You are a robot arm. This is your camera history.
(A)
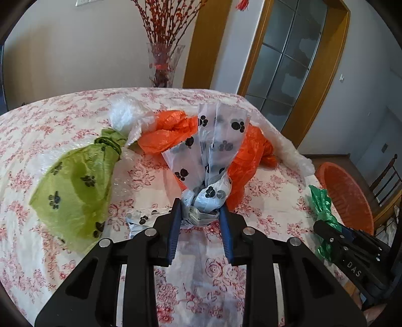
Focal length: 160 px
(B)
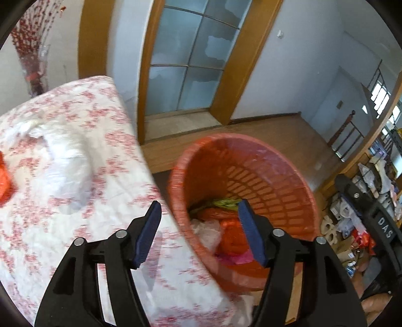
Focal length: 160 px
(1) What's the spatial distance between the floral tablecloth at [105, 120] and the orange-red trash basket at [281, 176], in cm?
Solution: Approx. 37.5 centimetres.
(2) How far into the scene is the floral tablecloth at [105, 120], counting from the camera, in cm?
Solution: Approx. 22.5 centimetres.
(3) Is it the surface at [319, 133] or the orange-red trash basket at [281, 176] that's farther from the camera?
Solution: The surface at [319, 133].
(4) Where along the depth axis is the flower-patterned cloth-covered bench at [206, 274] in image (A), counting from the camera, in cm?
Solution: Approx. 11.6 centimetres.
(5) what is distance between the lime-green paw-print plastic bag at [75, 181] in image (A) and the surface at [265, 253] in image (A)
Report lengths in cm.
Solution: Approx. 14.5 centimetres.
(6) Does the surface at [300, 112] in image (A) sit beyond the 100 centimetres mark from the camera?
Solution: Yes.
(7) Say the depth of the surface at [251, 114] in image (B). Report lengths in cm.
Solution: Approx. 190.1 centimetres.
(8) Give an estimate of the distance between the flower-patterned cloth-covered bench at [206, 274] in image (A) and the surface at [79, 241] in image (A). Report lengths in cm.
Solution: Approx. 11.4 centimetres.
